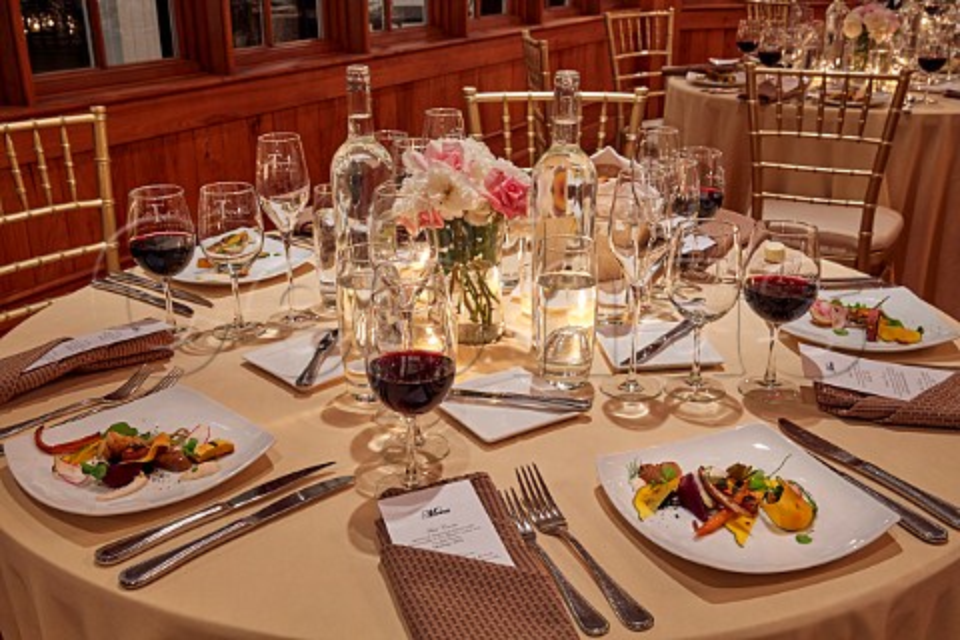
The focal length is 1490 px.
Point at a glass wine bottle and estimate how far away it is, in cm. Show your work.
Pixel: (563, 179)
Endpoints: (535, 347), (573, 71)
Apparent size = √((573 − 535)² + (347 − 71)²) = 279 px
Real size ≈ 28.3 cm
Distance from the camera = focal length × real size ÷ apparent size = 1490 × 28.3 ÷ 279 = 151.1 cm
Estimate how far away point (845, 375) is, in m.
1.416
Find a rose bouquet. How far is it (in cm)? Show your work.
Pixel: (467, 223)
Endpoints: (455, 141), (485, 341)
Apparent size = √((485 − 455)² + (341 − 141)²) = 202 px
Real size ≈ 19.6 cm
Distance from the camera = focal length × real size ÷ apparent size = 1490 × 19.6 ÷ 202 = 144.6 cm
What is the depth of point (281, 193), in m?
1.604
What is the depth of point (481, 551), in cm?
116.5
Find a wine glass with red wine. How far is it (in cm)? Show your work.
Pixel: (411, 363)
Endpoints: (407, 281), (411, 489)
Apparent size = √((411 − 407)² + (489 − 281)²) = 208 px
Real size ≈ 17.5 cm
Distance from the camera = focal length × real size ÷ apparent size = 1490 × 17.5 ÷ 208 = 125.4 cm
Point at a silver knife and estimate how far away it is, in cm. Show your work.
Pixel: (195, 519)
Endpoints: (95, 561), (333, 463)
Apparent size = √((333 − 95)² + (561 − 463)²) = 257 px
Real size ≈ 20.2 cm
Distance from the camera = focal length × real size ÷ apparent size = 1490 × 20.2 ÷ 257 = 117.1 cm
